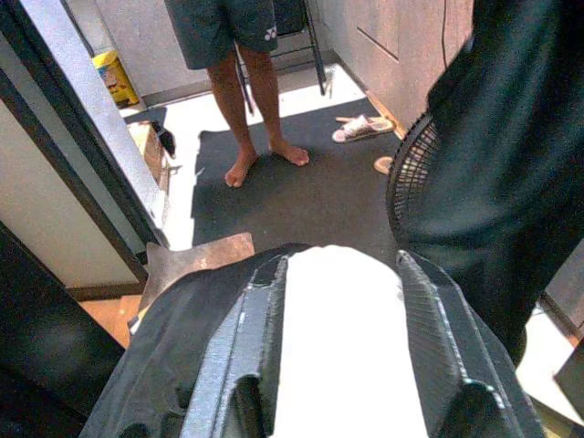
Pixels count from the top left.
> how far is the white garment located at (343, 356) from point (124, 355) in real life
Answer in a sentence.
It's about 203 mm.
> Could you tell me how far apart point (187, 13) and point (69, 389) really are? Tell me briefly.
Roughly 1037 mm.
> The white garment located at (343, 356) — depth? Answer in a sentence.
The white garment located at (343, 356) sits about 269 mm away.
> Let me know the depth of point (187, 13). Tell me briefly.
1047 mm from the camera.
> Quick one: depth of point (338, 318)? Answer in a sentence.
It's roughly 296 mm from the lens.
